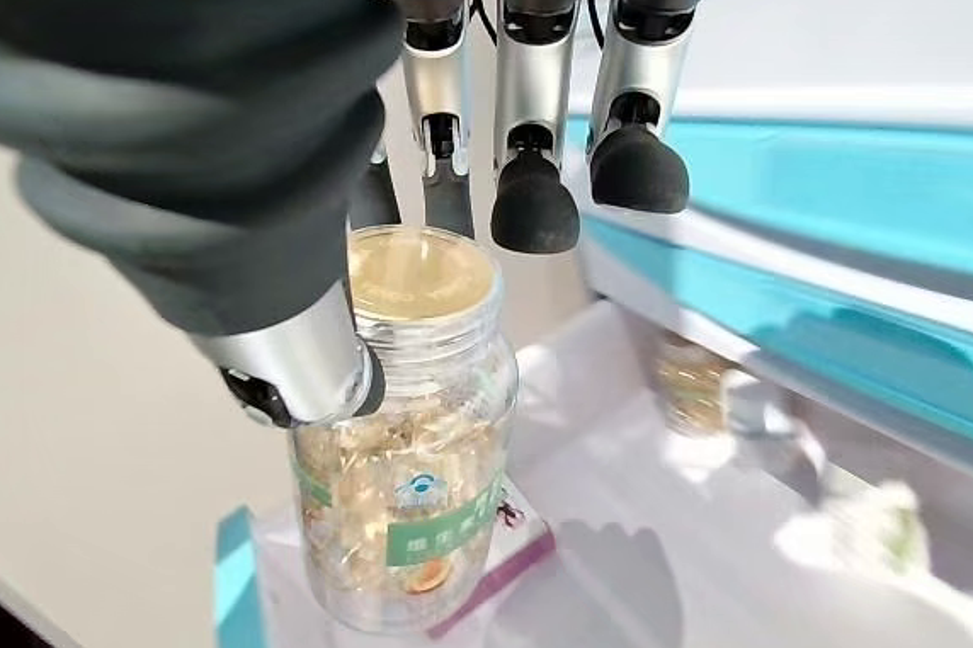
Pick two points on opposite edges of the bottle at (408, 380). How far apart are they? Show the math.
Physical size ≈ 9.6 cm
Endpoints: (369, 629), (433, 230)
Apparent size = √((433 − 369)² + (629 − 230)²) = 404 px
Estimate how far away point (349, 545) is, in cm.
11.6
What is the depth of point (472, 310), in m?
0.099
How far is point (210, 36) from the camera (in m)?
0.034
